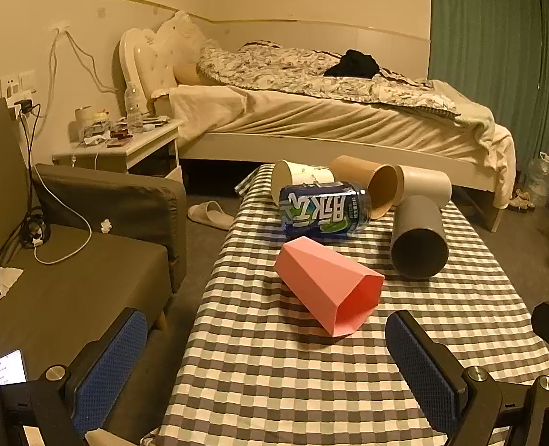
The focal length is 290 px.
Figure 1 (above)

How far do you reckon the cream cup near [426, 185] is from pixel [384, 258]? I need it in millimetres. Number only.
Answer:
176
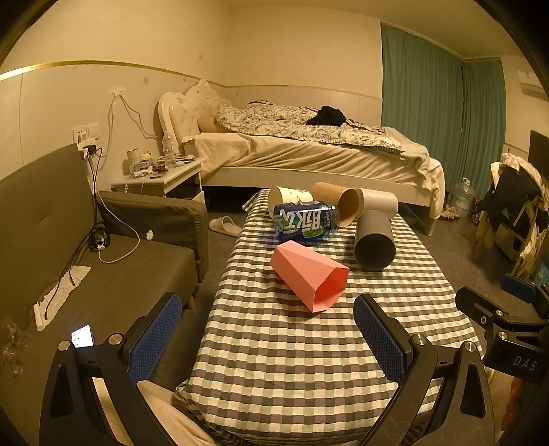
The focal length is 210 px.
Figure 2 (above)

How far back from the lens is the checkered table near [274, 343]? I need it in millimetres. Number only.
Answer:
211
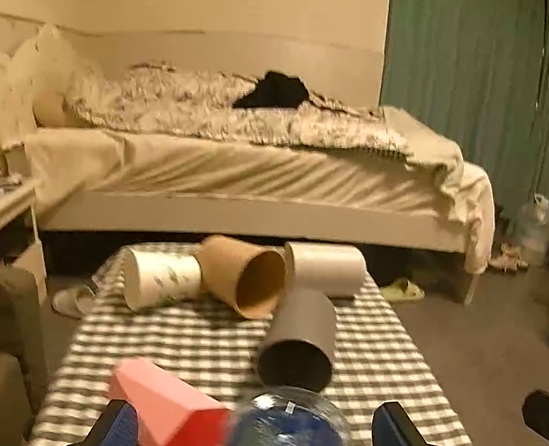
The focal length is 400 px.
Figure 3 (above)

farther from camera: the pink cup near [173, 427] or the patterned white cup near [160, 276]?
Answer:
patterned white cup
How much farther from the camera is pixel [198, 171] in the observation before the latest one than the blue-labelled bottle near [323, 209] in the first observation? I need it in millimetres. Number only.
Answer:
906
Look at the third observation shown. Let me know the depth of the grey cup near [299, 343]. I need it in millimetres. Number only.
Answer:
349
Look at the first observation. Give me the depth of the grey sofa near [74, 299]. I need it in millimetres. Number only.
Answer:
501
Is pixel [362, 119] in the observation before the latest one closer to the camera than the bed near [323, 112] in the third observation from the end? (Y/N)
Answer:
N.
